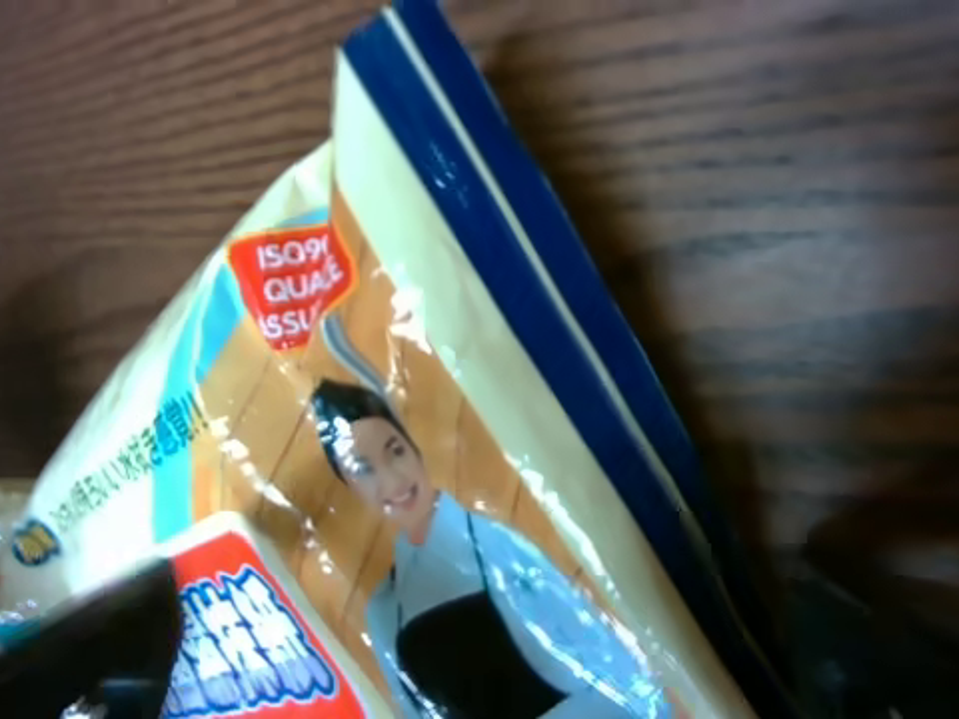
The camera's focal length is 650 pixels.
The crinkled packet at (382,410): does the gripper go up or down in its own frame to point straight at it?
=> up
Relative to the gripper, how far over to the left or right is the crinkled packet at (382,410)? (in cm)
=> 1.5 cm left
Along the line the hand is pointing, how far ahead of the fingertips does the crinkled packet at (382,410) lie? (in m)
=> 0.014 m
